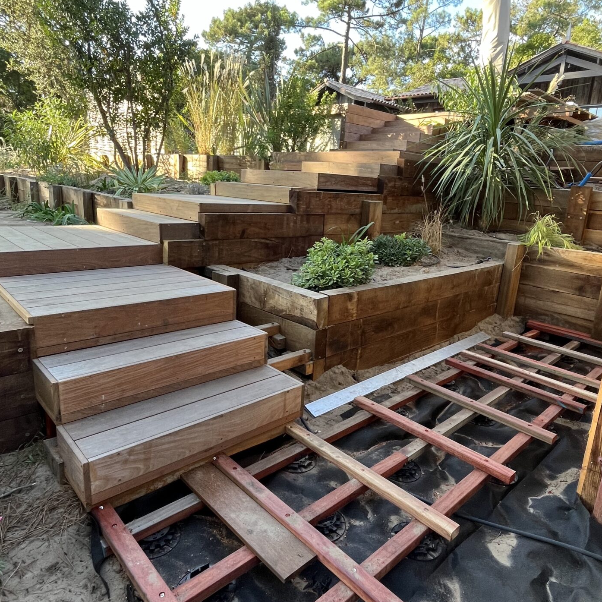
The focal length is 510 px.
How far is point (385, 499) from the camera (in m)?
2.333
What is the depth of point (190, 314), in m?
2.879
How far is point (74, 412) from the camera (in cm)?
218.5
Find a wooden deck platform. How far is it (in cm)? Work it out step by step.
Location: (174, 431)
Endpoints: (65, 469), (302, 387)
Apparent size = sqrt((302 - 65)^2 + (469 - 387)^2) = 251 px
Real size: about 111.9 cm
Distance = focal length * real size / apparent size = 510 * 111.9 / 251 = 227.4 cm
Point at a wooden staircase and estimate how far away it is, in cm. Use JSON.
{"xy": [140, 360], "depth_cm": 238.6}
